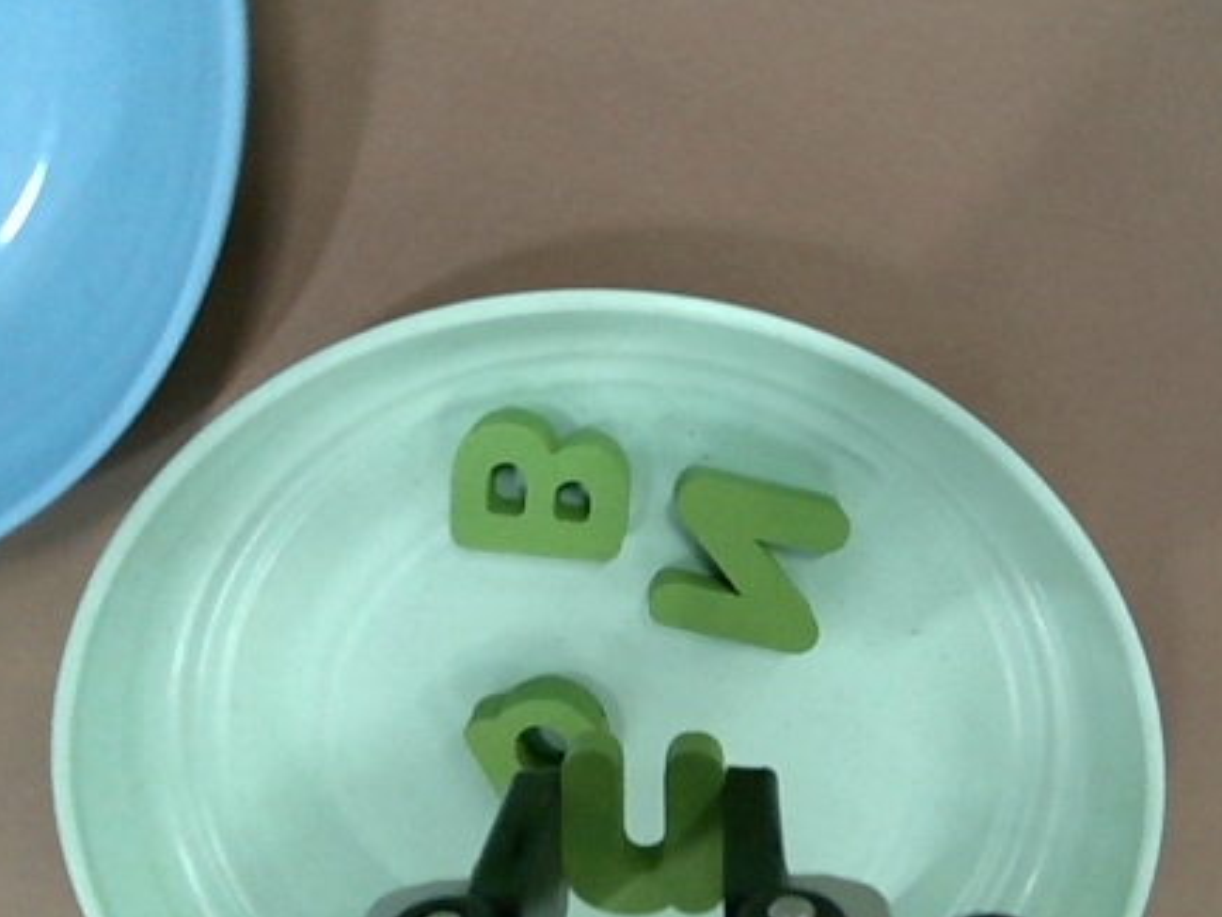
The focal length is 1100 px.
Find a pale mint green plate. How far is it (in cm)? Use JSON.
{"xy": [286, 647], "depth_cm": 21.0}
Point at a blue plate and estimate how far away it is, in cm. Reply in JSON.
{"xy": [26, 55], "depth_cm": 17.9}
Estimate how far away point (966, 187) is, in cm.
19.0
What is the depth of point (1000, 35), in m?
0.183
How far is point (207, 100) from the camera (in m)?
0.164
